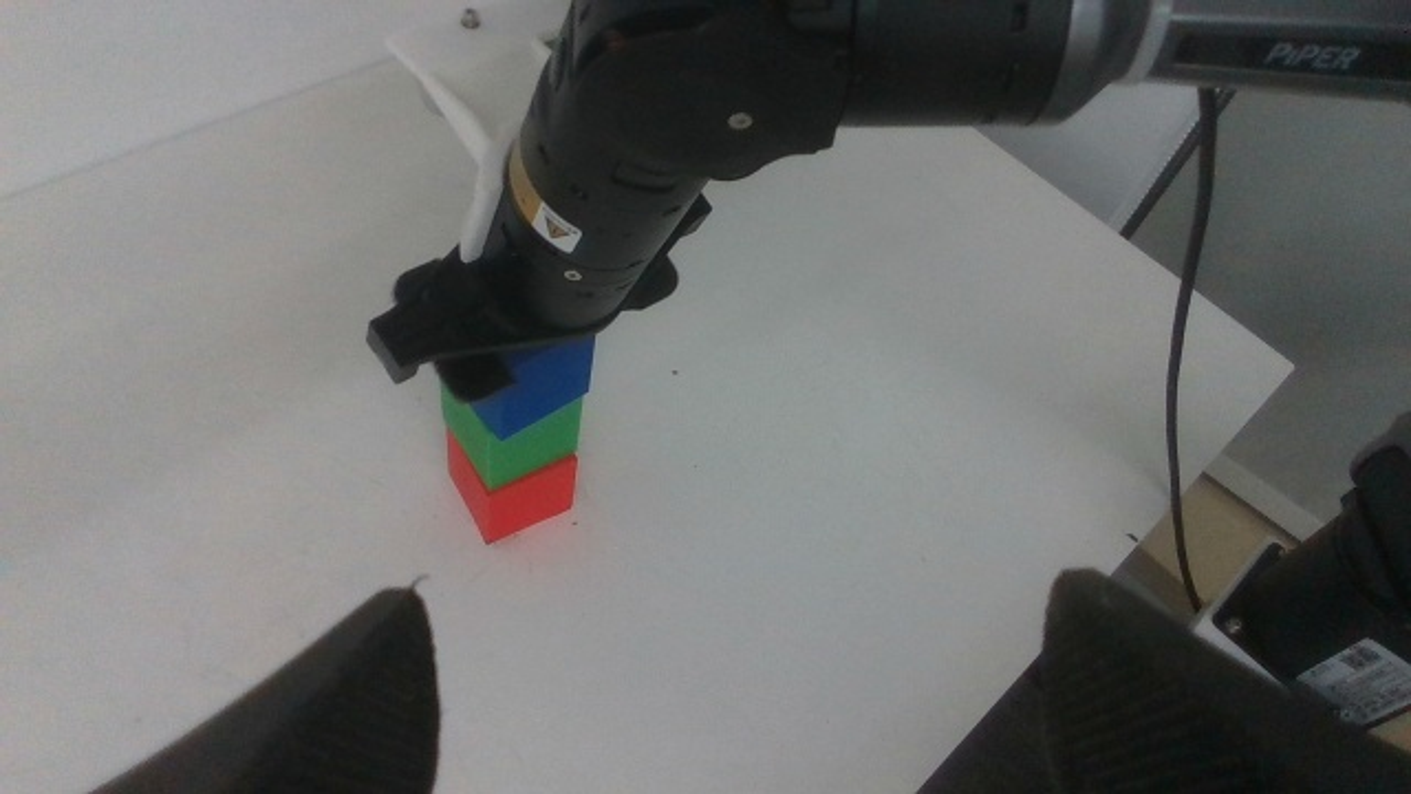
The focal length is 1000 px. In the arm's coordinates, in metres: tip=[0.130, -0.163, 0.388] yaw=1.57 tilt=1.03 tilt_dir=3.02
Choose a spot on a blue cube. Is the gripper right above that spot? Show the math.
Blue cube: pixel (541, 382)
Where the gripper would land: below the picture
Gap right in the picture: about -0.033 m
Gap up in the picture: about 0.217 m
Picture right, in the arm's axes = (cos(yaw), sin(yaw)) = (cos(1.57), sin(1.57)) = (0.001, 1.000)
Picture up, in the arm's axes = (-sin(yaw), cos(yaw)) = (-1.000, 0.001)
Move = gap right * picture right + gap up * picture up = -0.033 * (0.001, 1.000) + 0.217 * (-1.000, 0.001) = (-0.217, -0.033) m
New position = tip + move = (0.130, -0.163) + (-0.217, -0.033) = (-0.087, -0.196) m
Length of the move = sqrt((-0.217)^2 + (-0.033)^2) = 0.219 m
Lined up (within 0.02 m)? 0.219 >= 0.02, so no
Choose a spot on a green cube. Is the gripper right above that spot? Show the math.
Green cube: pixel (503, 437)
Where the gripper would land: below the picture
Gap right in the picture: about -0.048 m
Gap up in the picture: about 0.207 m
Picture right, in the arm's axes = (cos(yaw), sin(yaw)) = (cos(1.57), sin(1.57)) = (0.001, 1.000)
Picture up, in the arm's axes = (-sin(yaw), cos(yaw)) = (-1.000, 0.001)
Move = gap right * picture right + gap up * picture up = -0.048 * (0.001, 1.000) + 0.207 * (-1.000, 0.001) = (-0.207, -0.048) m
New position = tip + move = (0.130, -0.163) + (-0.207, -0.048) = (-0.077, -0.211) m
Length of the move = sqrt((-0.207)^2 + (-0.048)^2) = 0.212 m
Lined up (within 0.02 m)? 0.212 >= 0.02, so no
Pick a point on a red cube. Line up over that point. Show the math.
Red cube: pixel (519, 490)
Where the gripper would land: below the picture
Gap right in the picture: about -0.041 m
Gap up in the picture: about 0.213 m
Picture right, in the arm's axes = (cos(yaw), sin(yaw)) = (cos(1.57), sin(1.57)) = (0.001, 1.000)
Picture up, in the arm's axes = (-sin(yaw), cos(yaw)) = (-1.000, 0.001)
Move = gap right * picture right + gap up * picture up = -0.041 * (0.001, 1.000) + 0.213 * (-1.000, 0.001) = (-0.213, -0.041) m
New position = tip + move = (0.130, -0.163) + (-0.213, -0.041) = (-0.083, -0.204) m
Length of the move = sqrt((-0.213)^2 + (-0.041)^2) = 0.217 m
Already lined up (within 0.02 m)? 0.217 >= 0.02, so no
